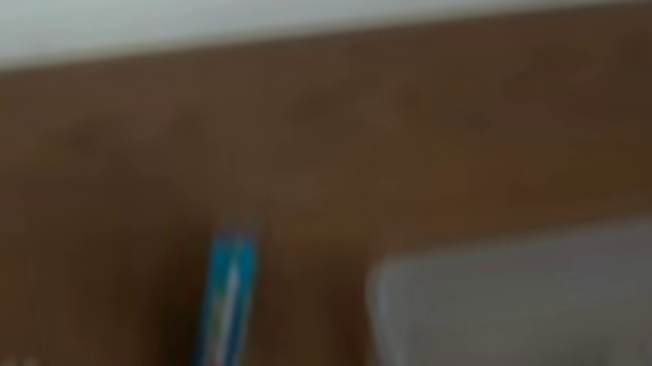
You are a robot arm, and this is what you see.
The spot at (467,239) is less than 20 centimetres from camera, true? no
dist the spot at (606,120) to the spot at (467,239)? roughly 18.8 centimetres
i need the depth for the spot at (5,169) roughly 53.4 centimetres
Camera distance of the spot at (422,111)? roughly 60.3 centimetres
